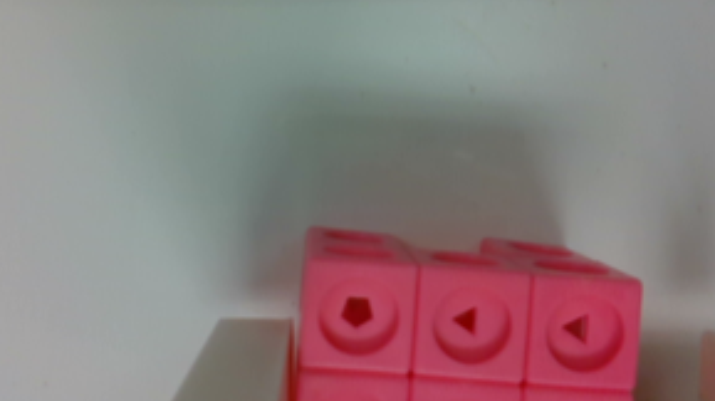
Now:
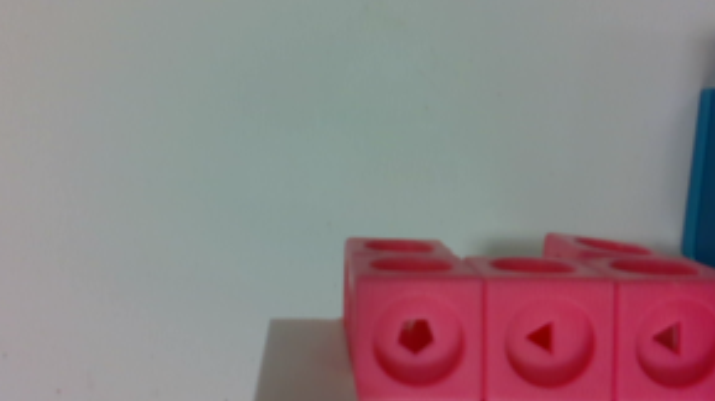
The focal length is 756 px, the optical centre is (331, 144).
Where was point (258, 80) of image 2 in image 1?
[157, 41]
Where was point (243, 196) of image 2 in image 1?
[133, 262]
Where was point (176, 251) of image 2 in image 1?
[6, 369]
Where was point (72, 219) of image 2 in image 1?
out of view
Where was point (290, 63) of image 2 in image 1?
[217, 8]
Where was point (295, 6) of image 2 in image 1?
out of view
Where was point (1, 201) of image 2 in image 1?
out of view
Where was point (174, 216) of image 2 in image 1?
[0, 303]
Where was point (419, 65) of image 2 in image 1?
[459, 9]
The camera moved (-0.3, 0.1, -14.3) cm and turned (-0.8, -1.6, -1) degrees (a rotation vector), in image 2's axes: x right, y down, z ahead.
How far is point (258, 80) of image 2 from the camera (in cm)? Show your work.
Match in image 1: (157, 41)
Lens distortion: small
Without the rotation = (157, 41) rotated by (0.8, 1.6, 1) degrees = (181, 28)
Disparity in x = 181 − 258 = -77 px
Pixels from centre = 181 − 331 = -150 px
Depth = (focal length × move right − pixels from centre × move ahead) ÷ disparity = (756 × (-0.3) − (-150) × (-14.3)) ÷ (-77) = (-226.8 − 2145) ÷ (-77) = -2371.8 ÷ (-77) = 30.8 cm
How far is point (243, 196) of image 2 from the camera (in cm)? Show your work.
Match in image 1: (133, 262)
Lens distortion: small
Without the rotation = (133, 262) rotated by (0.8, 1.6, 1) degrees = (154, 247)
Disparity in x = 154 − 243 = -89 px
Pixels from centre = 154 − 331 = -177 px
Depth = (focal length × move right − pixels from centre × move ahead) ÷ disparity = (756 × (-0.3) − (-177) × (-14.3)) ÷ (-89) = (-226.8 − 2531.1) ÷ (-89) = -2757.9 ÷ (-89) = 31.0 cm
